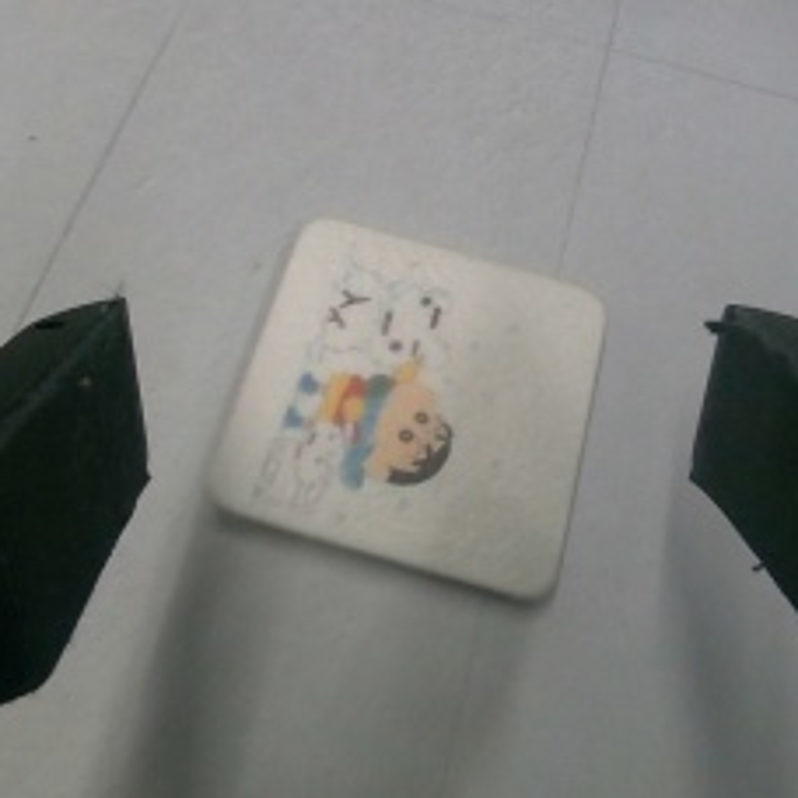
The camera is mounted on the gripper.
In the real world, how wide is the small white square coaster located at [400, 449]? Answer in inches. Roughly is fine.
2 inches

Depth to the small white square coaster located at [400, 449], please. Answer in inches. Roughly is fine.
5 inches

